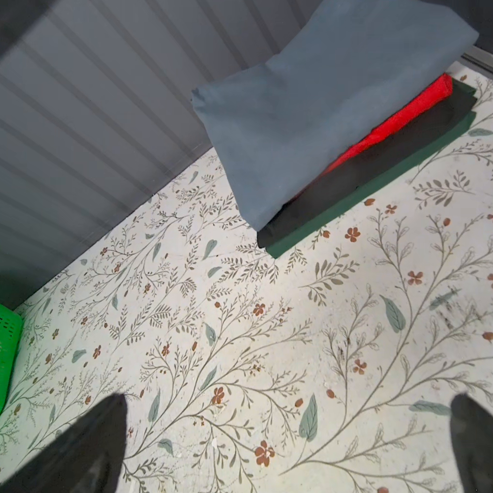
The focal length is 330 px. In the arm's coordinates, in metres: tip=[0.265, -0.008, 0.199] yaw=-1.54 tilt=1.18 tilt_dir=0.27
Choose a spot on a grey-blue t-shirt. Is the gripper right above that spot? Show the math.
Grey-blue t-shirt: at (324, 90)
Going straight down, the gripper lands at: (419, 457)
Offset right in the picture ≈ -0.005 m
Offset up in the picture ≈ 0.290 m
Picture right, in the arm's axes = (cos(yaw), sin(yaw)) = (cos(-1.54), sin(-1.54)) = (0.031, -1.000)
Picture up, in the arm's axes = (-sin(yaw), cos(yaw)) = (1.000, 0.031)
Move = offset right * picture right + offset up * picture up = -0.005 * (0.031, -1.000) + 0.290 * (1.000, 0.031) = (0.290, 0.014) m
Target = tip + move = (0.265, -0.008) + (0.290, 0.014) = (0.555, 0.006) m
Distance to move = sqrt(0.290^2 + 0.014^2) = 0.290 m
Lined up (within 0.02 m)? 0.290 >= 0.02, so no
